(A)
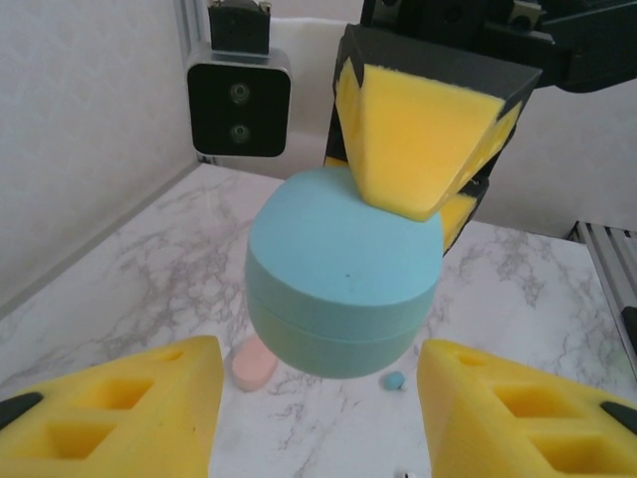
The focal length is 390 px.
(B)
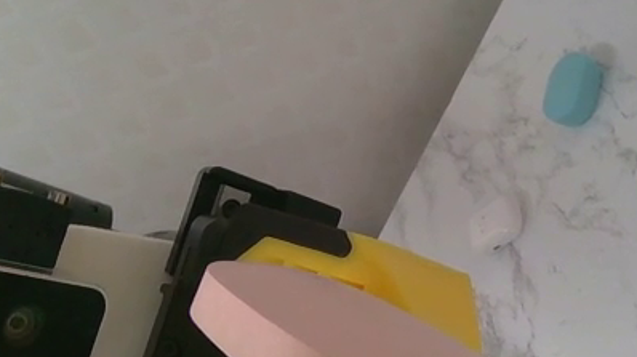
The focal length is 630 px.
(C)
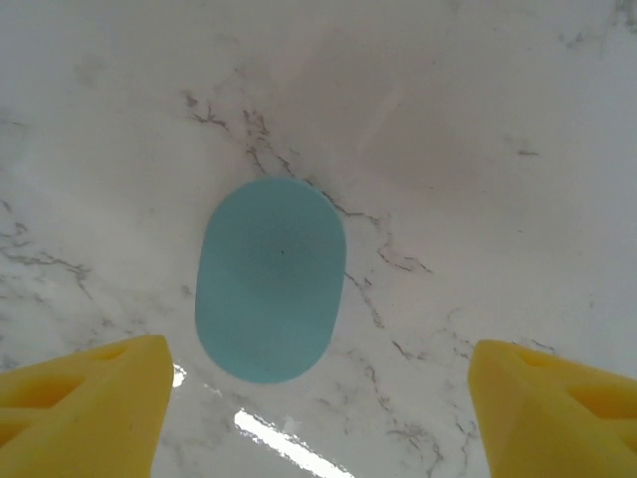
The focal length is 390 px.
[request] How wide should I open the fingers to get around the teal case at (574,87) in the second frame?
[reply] 45 mm or so.
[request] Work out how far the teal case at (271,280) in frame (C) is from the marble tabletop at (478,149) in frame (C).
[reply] Somewhere around 79 mm.
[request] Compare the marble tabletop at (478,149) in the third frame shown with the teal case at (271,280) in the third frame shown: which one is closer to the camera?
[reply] The teal case is closer to the camera.
